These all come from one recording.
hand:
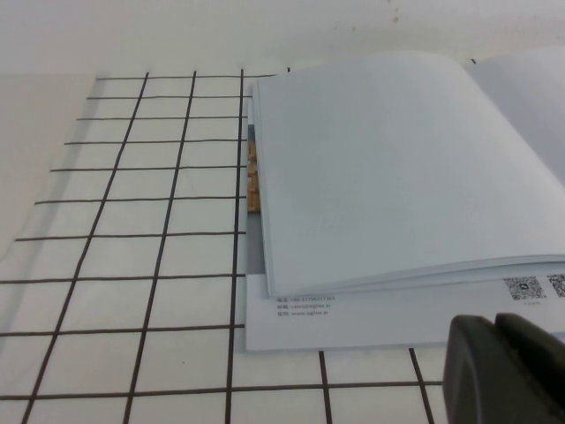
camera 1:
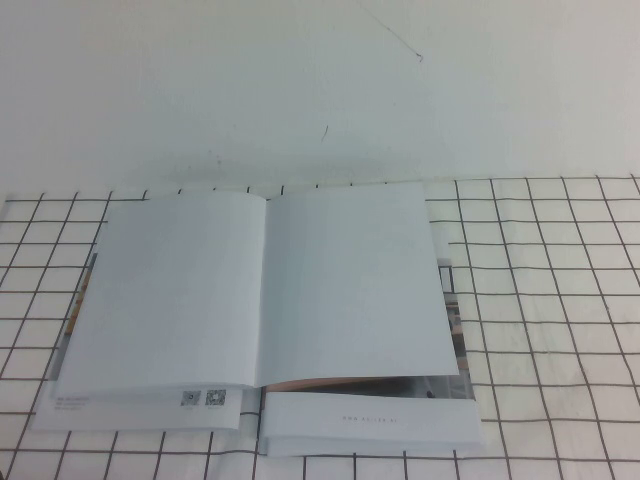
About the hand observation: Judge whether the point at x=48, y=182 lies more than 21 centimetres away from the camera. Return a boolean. True
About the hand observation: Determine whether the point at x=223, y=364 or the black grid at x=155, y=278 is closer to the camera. Should be the point at x=223, y=364.
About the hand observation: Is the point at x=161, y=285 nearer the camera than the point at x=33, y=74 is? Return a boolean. True
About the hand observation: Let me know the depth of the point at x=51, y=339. 31.4 centimetres.
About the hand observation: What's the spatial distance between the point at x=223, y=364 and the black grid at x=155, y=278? 8.4 centimetres or so.
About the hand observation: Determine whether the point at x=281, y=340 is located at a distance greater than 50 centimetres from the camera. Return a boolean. False
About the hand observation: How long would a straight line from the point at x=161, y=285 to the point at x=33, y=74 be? They're about 37.5 centimetres apart.
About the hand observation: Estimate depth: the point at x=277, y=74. 58.2 centimetres, roughly.
